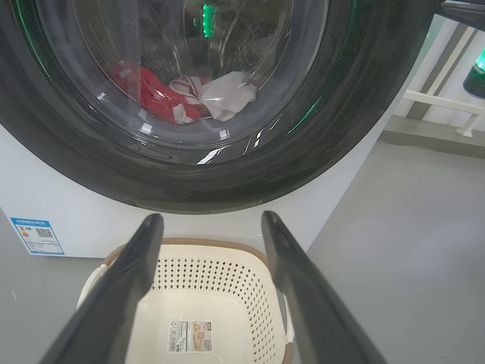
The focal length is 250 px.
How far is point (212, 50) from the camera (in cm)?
37.2
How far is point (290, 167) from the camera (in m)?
0.337
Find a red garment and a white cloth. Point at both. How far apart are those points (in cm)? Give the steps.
Red garment: at (165, 104), depth: about 39.8 cm
White cloth: at (228, 92), depth: about 40.9 cm
Offset in the image plane: about 10.5 cm
Depth offset = 40.9 - 39.8 = 1.1 cm
Total distance = sqrt(offset in the image plane^2 + depth offset^2) = sqrt(10.5^2 + 1.1^2) = 10.6 cm
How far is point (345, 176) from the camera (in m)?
0.416
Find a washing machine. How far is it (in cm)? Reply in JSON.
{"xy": [100, 152], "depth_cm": 32.8}
